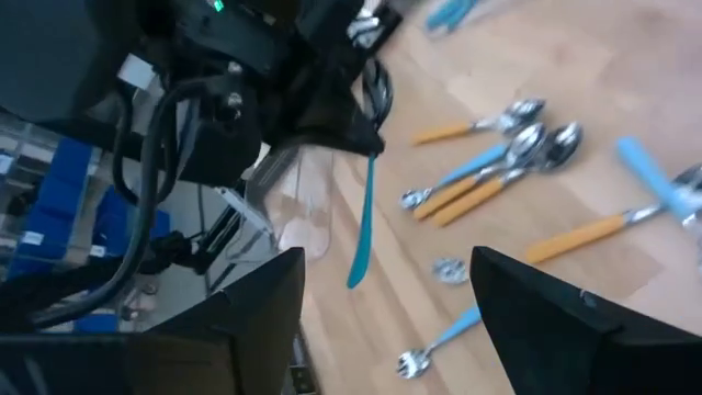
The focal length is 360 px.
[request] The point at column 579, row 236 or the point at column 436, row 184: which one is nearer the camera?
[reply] The point at column 579, row 236 is nearer the lens.
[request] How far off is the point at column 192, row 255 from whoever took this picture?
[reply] Roughly 34.4 inches from the viewpoint.
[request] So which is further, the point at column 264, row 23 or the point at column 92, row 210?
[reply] The point at column 92, row 210.
